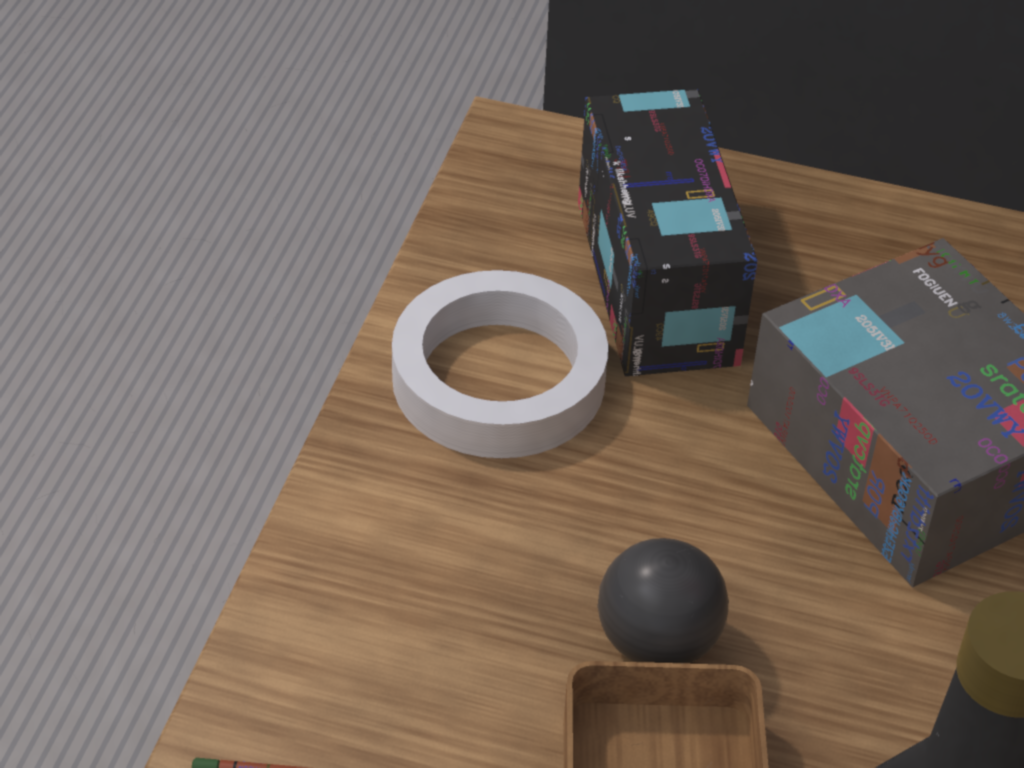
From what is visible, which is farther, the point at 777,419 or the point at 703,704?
the point at 777,419

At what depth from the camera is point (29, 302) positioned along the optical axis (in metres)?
2.169

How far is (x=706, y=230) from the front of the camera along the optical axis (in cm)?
101.7

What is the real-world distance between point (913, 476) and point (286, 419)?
1208mm

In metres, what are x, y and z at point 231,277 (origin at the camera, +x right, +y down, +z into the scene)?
(-0.293, -0.111, 2.204)

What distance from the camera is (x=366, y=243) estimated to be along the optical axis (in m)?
2.247

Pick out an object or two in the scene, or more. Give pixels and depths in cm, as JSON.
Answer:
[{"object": "box", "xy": [665, 233], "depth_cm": 101.5}]

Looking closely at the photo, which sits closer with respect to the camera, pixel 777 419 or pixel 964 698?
pixel 964 698

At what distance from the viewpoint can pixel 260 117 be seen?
2386 mm

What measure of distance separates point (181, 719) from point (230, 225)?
4.603 feet

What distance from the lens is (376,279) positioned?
86.98 inches

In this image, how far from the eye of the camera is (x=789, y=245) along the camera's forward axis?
1.121 metres

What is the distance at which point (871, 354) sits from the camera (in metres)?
0.975

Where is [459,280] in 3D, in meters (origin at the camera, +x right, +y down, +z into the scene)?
(-0.026, -0.052, 1.059)

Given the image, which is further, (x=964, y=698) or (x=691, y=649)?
(x=691, y=649)

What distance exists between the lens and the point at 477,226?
1.123 metres

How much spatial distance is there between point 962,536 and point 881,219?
241 mm

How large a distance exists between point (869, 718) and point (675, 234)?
251 millimetres
